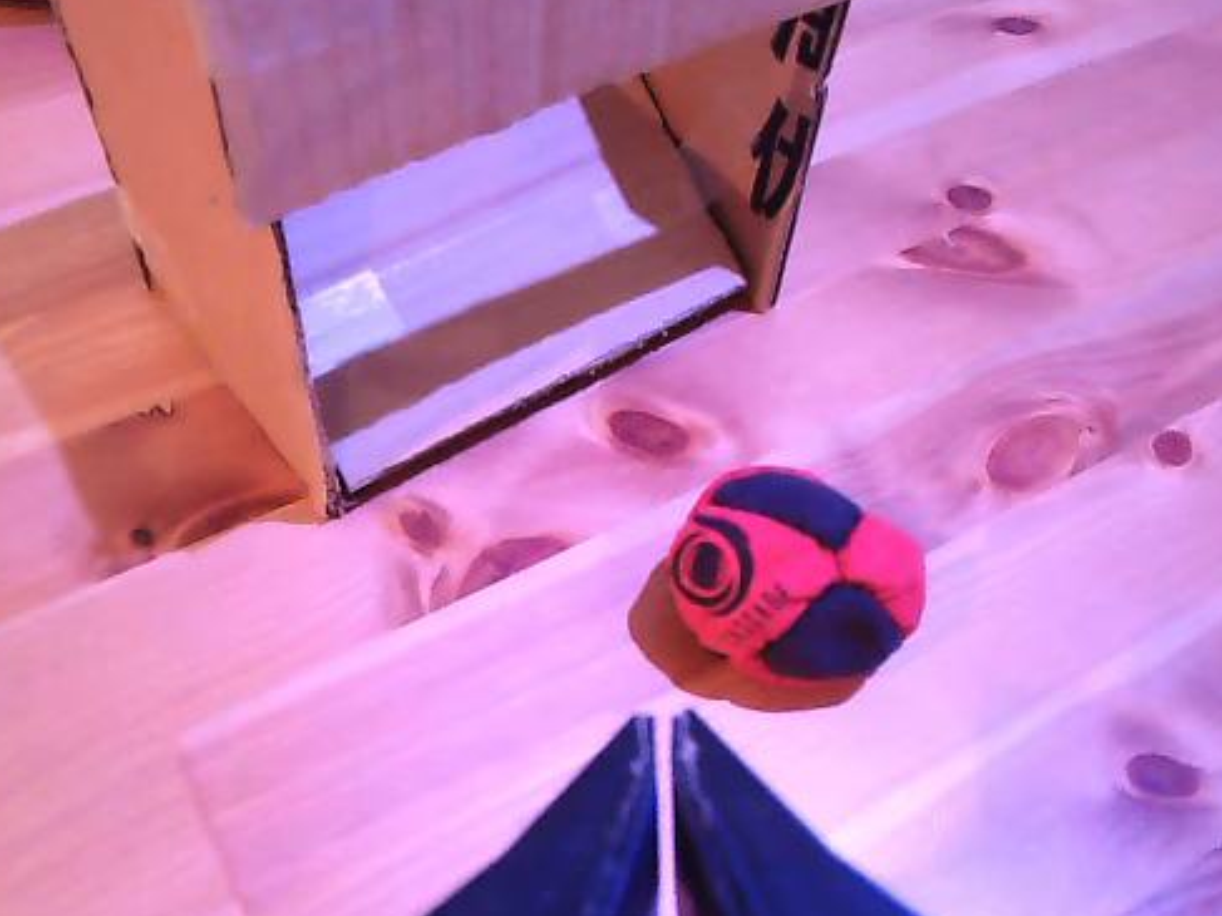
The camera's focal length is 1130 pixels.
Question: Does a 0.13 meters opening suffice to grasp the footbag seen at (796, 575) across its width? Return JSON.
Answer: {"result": true}

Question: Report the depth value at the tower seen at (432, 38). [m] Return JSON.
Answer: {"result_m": 0.197}

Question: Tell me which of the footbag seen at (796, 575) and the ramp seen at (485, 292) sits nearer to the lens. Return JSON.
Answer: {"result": "footbag"}

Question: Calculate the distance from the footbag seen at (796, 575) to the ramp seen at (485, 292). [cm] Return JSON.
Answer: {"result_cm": 12.5}

